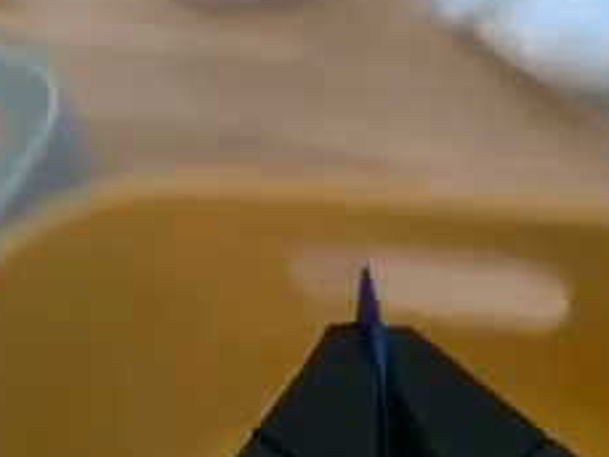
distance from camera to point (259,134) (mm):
271
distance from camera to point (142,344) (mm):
167
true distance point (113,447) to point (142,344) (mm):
23
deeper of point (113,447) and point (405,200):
point (113,447)
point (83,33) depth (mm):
332
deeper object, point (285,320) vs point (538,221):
point (285,320)
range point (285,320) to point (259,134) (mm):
117
